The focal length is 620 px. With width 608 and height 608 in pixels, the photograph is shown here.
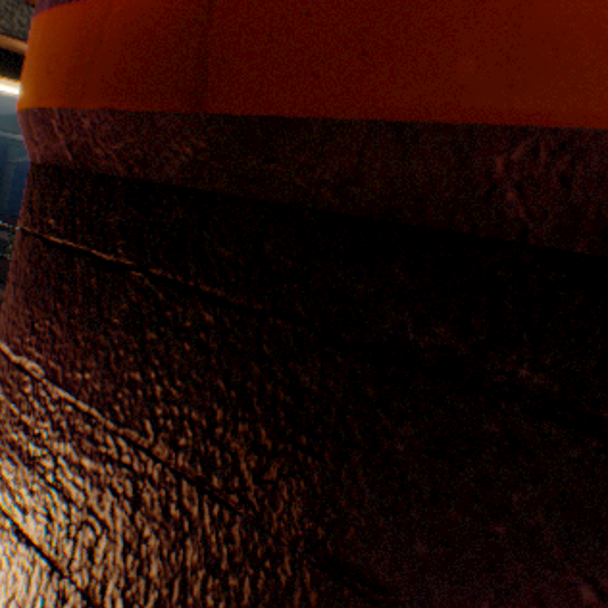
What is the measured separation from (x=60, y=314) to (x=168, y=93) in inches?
29.4

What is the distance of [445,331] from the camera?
1002 mm

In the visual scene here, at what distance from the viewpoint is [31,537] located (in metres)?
1.83

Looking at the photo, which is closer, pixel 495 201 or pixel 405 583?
pixel 495 201

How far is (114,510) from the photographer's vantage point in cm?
158

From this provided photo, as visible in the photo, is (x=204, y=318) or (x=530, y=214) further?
(x=204, y=318)

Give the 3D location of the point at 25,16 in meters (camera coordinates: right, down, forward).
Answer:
(-5.46, -5.69, 11.39)

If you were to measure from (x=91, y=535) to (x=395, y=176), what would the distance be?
120cm

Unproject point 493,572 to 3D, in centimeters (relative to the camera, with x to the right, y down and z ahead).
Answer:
(27, 37, 96)

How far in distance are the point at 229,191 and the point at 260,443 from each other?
0.52 m

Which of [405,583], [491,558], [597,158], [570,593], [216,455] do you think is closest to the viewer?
[597,158]

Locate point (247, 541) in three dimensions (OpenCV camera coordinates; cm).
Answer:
(-11, 44, 129)

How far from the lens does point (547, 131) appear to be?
0.83 m

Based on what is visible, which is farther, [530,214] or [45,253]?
[45,253]

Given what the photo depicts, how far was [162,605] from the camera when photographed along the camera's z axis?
1.45 m

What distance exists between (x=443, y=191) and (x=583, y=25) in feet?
1.03

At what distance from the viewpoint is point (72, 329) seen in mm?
1741

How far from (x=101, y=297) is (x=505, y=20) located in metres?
1.22

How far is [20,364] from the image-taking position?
76.1 inches

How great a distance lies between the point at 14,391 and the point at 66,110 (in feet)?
2.84

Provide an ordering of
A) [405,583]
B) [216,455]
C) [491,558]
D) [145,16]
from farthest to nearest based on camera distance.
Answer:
[145,16]
[216,455]
[405,583]
[491,558]

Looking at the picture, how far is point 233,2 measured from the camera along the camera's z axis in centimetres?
125

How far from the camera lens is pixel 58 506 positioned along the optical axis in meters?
1.75
